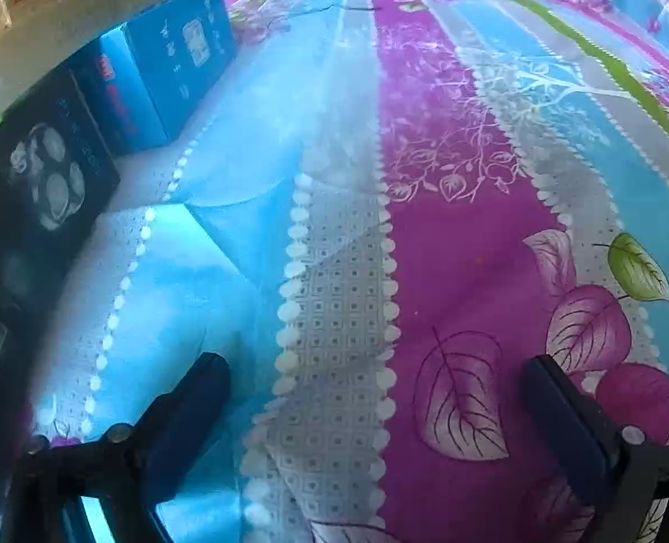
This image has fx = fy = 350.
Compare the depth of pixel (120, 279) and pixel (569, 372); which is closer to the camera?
pixel (569, 372)
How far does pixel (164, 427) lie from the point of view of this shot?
approximately 2.8 in
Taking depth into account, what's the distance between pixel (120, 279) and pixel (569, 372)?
approximately 7.9 in
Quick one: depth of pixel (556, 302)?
approximately 4.9 in
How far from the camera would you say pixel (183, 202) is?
approximately 6.7 in
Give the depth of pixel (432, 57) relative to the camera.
approximately 10.4 in
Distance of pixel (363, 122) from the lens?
approximately 8.0 in
